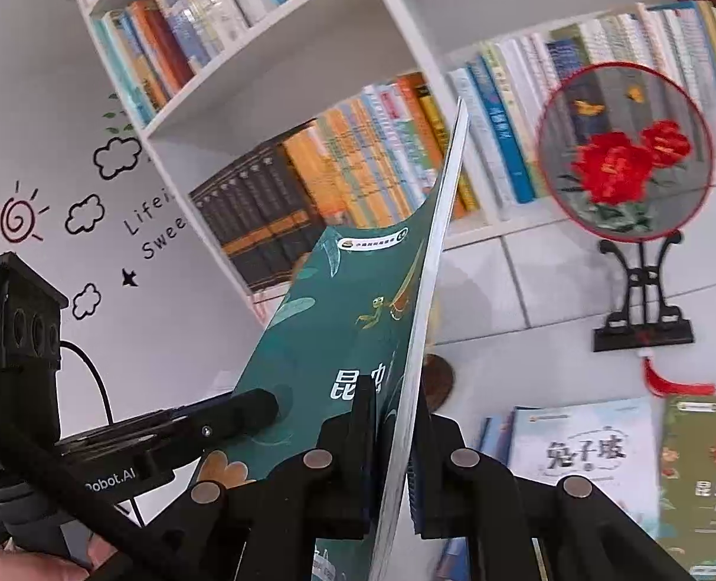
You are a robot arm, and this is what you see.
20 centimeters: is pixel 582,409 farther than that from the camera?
Yes
